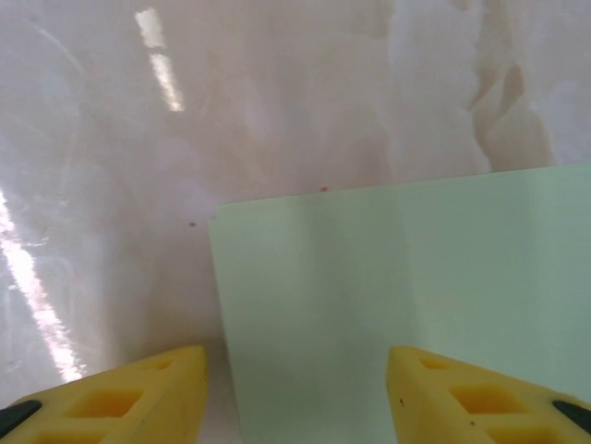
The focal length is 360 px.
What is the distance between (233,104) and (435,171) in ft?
0.198

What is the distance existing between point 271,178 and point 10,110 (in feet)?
0.187

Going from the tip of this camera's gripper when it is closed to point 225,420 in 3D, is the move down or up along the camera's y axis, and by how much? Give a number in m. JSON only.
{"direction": "down", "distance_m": 0.019}

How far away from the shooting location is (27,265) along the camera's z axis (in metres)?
0.080

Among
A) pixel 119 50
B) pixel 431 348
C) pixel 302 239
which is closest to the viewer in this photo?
pixel 119 50

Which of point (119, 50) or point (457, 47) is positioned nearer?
point (119, 50)

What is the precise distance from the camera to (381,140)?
0.099 m

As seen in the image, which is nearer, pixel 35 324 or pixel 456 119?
pixel 35 324

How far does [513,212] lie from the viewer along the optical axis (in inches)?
4.61

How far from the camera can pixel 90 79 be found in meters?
0.077

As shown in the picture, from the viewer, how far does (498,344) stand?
12.6 cm

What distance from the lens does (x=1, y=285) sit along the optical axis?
0.079 metres

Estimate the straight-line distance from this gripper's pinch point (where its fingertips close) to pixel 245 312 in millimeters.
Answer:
19

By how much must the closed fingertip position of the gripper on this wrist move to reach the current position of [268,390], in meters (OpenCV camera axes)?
(-0.009, 0.012, 0.010)

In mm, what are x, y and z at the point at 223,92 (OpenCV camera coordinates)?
(-17, -32, 85)

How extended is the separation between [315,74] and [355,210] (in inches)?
1.45

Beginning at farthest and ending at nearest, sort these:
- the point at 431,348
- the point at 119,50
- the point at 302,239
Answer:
the point at 431,348, the point at 302,239, the point at 119,50

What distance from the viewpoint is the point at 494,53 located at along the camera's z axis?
0.341 feet

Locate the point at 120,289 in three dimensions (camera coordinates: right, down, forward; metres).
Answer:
(-0.042, 0.015, 0.087)

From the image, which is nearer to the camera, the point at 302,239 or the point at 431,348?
the point at 302,239

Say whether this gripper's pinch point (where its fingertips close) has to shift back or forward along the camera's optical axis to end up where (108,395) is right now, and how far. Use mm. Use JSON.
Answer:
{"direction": "back", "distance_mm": 23}

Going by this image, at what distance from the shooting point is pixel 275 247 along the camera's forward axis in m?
0.096

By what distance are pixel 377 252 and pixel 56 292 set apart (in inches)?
3.23

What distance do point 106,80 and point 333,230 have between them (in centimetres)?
6.5

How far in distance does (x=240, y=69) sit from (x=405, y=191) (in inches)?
2.18

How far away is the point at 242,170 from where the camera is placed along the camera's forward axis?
0.295 feet

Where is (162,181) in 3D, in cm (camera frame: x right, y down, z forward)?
(-3.1, -1.0, 8.5)
